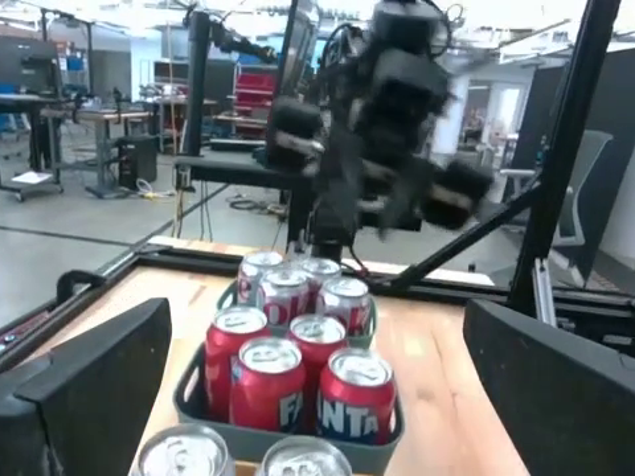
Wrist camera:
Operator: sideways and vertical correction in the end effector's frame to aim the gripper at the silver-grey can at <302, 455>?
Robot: Right by 3 millimetres / down by 164 millimetres.
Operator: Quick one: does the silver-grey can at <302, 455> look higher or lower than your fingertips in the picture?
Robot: Lower.
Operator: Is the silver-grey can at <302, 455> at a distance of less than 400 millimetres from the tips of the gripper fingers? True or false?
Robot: True.
